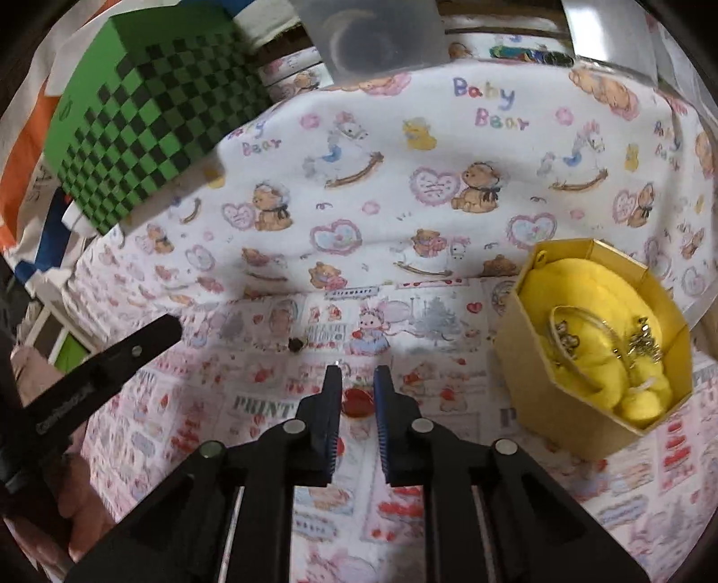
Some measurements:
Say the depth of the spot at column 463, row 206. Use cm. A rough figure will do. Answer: I'd say 15 cm.
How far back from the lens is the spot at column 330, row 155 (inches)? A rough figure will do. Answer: The depth is 5 in.
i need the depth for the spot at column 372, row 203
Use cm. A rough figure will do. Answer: Looks like 16 cm.
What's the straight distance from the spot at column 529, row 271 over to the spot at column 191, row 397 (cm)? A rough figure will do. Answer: Close to 26 cm.
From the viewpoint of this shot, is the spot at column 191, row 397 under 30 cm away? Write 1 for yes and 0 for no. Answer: 1
